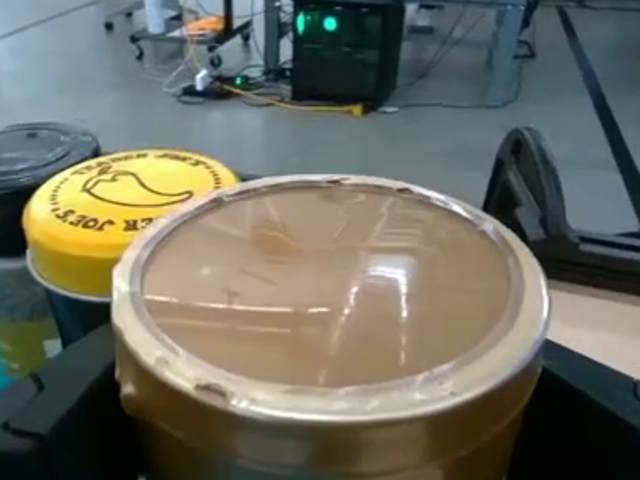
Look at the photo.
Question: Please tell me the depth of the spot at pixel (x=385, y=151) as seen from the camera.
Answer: 245.6 cm

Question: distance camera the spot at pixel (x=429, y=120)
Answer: 275.4 cm

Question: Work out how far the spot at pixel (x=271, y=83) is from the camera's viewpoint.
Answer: 311.3 cm

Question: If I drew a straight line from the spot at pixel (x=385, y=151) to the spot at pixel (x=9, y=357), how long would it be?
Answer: 236.9 cm

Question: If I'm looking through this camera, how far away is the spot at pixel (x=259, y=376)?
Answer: 6.6 cm

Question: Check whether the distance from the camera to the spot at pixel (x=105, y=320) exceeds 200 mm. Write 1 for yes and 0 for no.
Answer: 0

